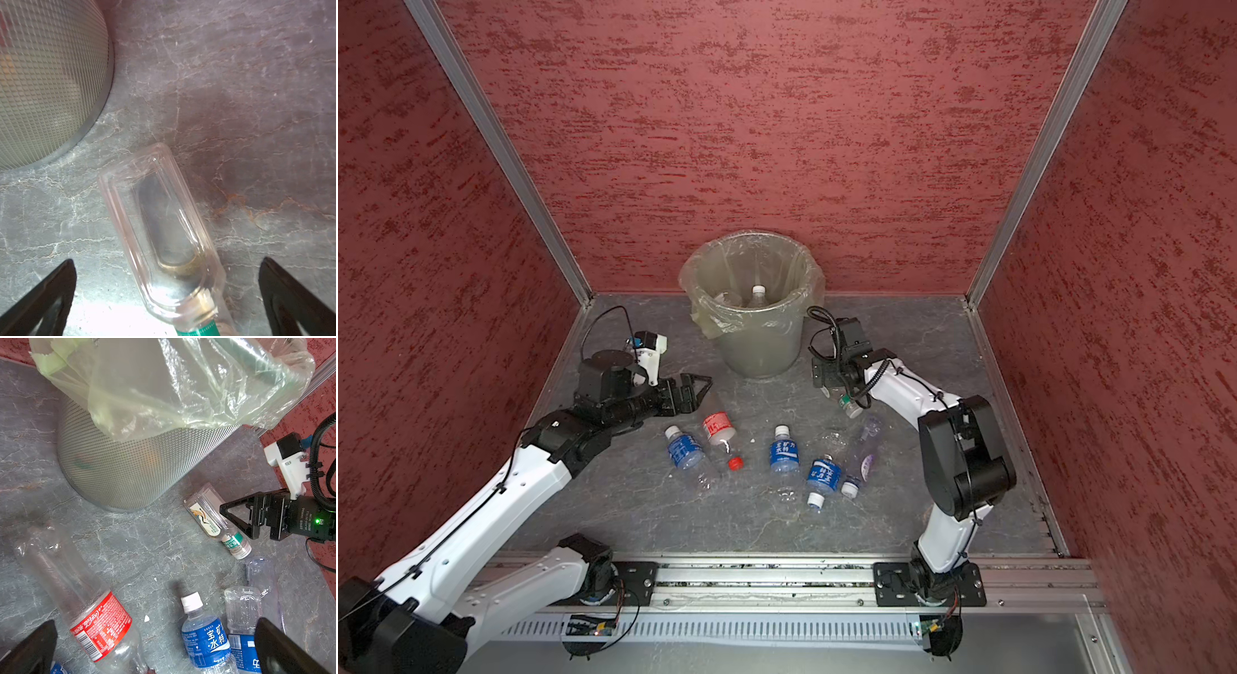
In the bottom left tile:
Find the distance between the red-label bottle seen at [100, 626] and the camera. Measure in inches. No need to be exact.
It's roughly 9 inches from the lens.

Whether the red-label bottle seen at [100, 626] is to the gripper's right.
no

